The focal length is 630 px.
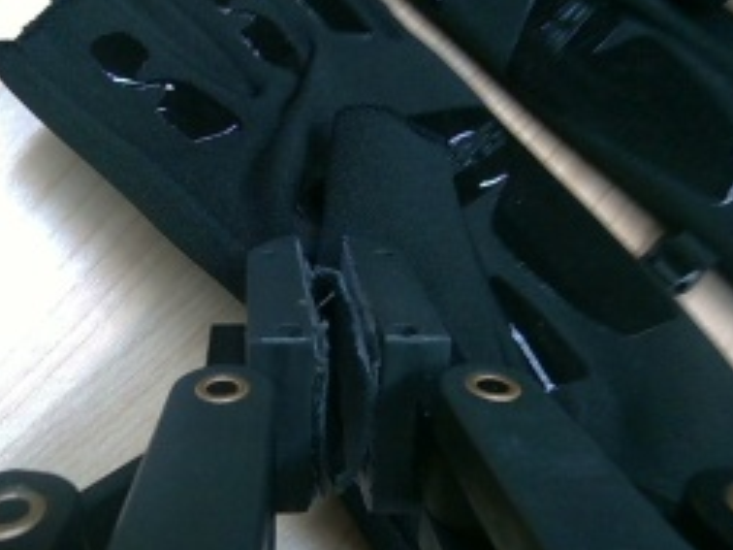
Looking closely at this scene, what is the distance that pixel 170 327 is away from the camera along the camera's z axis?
0.121 metres

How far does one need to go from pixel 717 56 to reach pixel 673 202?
2.11 inches

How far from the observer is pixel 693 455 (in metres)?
0.132

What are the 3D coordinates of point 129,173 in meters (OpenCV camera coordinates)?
(-0.041, -0.018, 0.105)

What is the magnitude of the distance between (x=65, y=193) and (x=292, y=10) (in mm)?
72

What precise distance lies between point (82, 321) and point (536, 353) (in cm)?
9.2

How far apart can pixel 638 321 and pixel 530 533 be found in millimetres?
105

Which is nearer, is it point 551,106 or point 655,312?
point 655,312

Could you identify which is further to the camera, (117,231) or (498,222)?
(498,222)

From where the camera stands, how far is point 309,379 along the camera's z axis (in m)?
0.081

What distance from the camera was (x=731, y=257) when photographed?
178 millimetres

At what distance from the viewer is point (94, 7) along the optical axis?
122 mm

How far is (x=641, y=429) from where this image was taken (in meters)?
0.135

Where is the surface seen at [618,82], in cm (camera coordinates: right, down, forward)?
(6.8, -5.2, 18.6)

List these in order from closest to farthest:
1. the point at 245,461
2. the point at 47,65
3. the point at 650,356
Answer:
the point at 245,461 < the point at 47,65 < the point at 650,356

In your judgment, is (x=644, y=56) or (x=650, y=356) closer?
(x=650, y=356)

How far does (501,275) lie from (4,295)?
103 mm

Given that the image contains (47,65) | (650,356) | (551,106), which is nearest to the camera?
(47,65)

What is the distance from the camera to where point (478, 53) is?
182mm

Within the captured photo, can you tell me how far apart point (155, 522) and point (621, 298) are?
12.5cm

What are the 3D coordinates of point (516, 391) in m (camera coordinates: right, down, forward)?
(0.017, 0.014, 0.076)

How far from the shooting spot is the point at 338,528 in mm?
118

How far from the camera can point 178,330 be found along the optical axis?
0.399 feet
